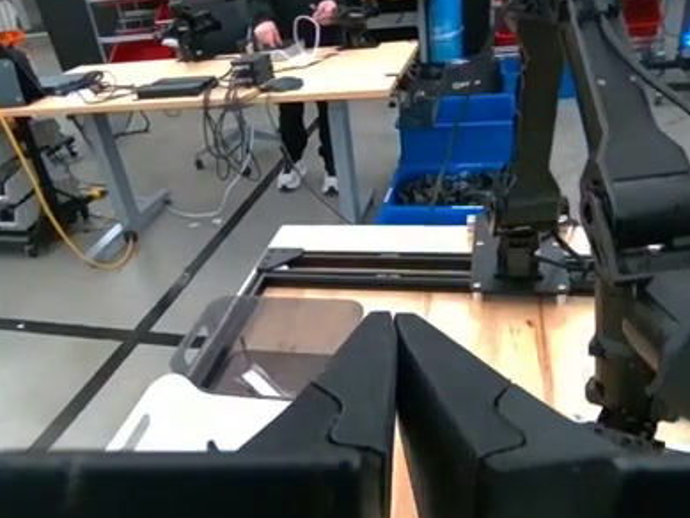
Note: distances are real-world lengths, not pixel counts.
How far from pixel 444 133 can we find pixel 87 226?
6.311 ft

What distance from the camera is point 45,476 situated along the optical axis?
0.04 metres

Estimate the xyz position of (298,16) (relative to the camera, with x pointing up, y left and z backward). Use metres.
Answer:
(1.037, 0.198, -2.423)

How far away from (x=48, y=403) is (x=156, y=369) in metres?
0.36

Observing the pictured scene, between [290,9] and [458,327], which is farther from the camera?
[290,9]

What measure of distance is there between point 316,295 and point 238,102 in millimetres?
1422

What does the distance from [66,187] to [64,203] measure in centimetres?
11.7

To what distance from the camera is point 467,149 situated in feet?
8.73

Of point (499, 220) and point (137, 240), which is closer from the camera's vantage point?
point (499, 220)

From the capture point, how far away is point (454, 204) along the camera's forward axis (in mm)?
2451

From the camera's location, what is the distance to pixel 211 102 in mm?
2071

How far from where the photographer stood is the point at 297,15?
2.44 meters

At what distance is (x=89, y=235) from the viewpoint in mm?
2955

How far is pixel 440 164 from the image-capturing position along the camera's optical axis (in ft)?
8.92

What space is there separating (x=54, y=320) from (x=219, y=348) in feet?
6.45

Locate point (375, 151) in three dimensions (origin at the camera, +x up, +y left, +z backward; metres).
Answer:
(0.632, -0.176, -3.364)

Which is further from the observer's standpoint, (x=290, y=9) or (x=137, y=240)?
(x=137, y=240)

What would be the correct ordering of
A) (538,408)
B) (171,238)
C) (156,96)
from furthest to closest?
(171,238) > (156,96) > (538,408)

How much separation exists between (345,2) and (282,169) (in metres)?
1.20

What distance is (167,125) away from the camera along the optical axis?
172.61 inches

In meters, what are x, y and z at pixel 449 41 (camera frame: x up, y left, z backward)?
(1.423, -0.684, -3.712)

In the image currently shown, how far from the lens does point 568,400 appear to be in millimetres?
612

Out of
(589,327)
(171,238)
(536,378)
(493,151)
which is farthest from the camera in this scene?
(171,238)
